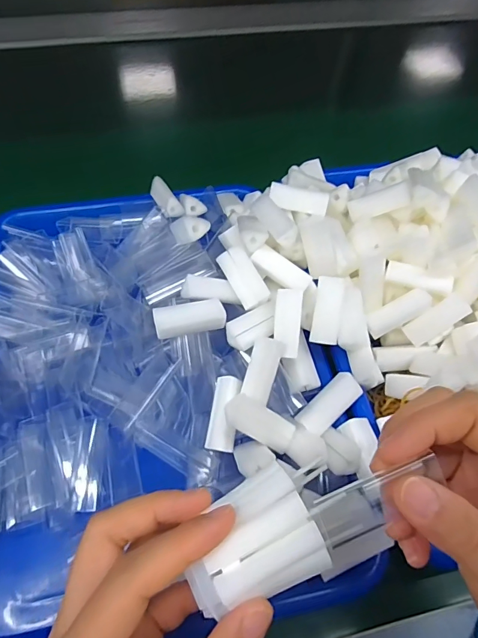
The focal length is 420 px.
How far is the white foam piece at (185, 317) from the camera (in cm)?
27.8
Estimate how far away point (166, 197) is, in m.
0.35
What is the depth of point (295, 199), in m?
0.32
